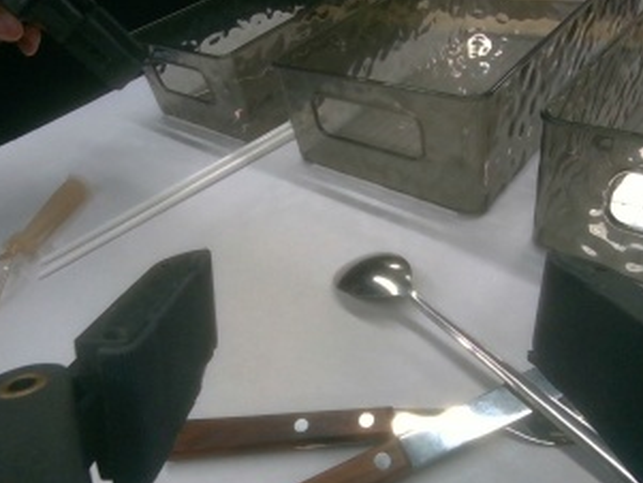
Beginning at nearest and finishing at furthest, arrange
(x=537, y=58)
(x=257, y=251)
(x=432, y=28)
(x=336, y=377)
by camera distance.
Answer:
(x=336, y=377) → (x=537, y=58) → (x=257, y=251) → (x=432, y=28)

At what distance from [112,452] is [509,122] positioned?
9.64 inches

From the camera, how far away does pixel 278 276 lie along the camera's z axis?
0.269 metres

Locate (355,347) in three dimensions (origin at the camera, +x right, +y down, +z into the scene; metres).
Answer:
(0.017, 0.051, 0.222)

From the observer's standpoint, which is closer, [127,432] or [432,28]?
[127,432]

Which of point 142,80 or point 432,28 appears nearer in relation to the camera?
point 432,28

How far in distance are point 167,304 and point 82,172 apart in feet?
1.300

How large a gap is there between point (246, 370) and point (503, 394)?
0.117 meters

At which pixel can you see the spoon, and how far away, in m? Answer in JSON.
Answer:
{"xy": [377, 278], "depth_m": 0.240}

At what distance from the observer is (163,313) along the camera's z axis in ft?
0.242

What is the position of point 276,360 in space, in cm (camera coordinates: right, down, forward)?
(-2.2, 5.8, 22.7)

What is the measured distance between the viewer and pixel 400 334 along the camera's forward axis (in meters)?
0.222

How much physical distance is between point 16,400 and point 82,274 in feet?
0.908

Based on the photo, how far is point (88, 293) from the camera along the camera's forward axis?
294 millimetres

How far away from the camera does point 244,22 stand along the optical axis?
510 millimetres

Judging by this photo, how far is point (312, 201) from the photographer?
314 millimetres

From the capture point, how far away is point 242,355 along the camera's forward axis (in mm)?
233

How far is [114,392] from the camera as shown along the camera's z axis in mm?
66
